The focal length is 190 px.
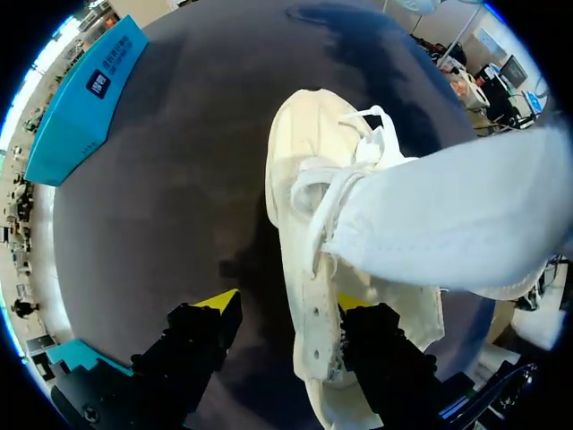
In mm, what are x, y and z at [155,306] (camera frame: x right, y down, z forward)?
(-156, 105, 171)

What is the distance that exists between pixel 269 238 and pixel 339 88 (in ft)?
0.640

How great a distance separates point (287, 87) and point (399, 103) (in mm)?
146

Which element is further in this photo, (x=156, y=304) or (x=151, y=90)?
(x=151, y=90)

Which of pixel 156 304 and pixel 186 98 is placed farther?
pixel 186 98

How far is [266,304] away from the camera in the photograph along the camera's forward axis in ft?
0.550

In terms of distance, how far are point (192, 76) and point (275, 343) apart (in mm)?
364

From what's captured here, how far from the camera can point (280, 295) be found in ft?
0.551

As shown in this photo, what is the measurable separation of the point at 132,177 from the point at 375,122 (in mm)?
309

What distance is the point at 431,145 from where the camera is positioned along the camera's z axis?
0.565 feet

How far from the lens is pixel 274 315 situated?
166 mm

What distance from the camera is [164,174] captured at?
0.602 feet

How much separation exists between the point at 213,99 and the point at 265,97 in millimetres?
67

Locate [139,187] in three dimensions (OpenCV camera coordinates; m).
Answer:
(-0.183, -0.040, 0.184)

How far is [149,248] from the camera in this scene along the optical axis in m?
0.177

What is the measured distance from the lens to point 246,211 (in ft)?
0.576

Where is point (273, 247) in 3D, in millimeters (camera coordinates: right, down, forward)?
(-10, 26, 172)

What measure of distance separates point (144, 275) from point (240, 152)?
183 millimetres

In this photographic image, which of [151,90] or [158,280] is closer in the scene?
[158,280]

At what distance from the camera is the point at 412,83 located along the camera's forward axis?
0.593 ft

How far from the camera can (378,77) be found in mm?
183
